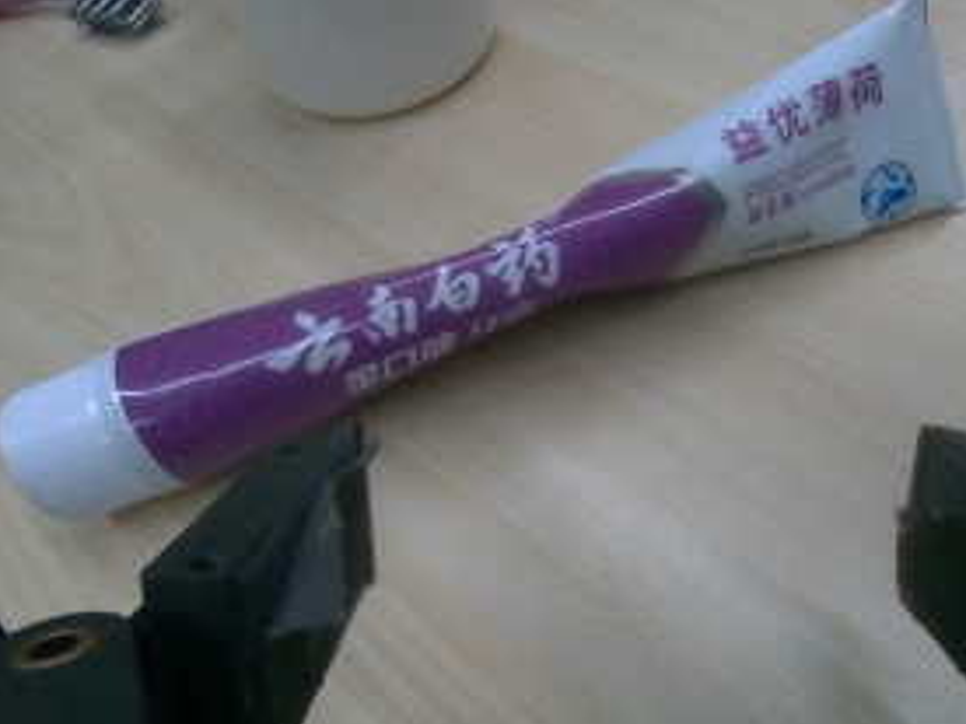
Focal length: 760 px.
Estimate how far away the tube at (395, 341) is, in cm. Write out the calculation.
Actual size ~ 18.9 cm
Edge pixels: (35, 503), (942, 97)
Size in pixels = sqrt((942 - 35)**2 + (503 - 97)**2) = 994 px
Distance from the camera = focal length * actual size / size in pixels = 760 * 18.9 / 994 = 14.5 cm
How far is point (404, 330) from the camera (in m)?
0.135
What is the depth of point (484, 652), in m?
0.130
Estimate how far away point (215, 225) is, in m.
0.194
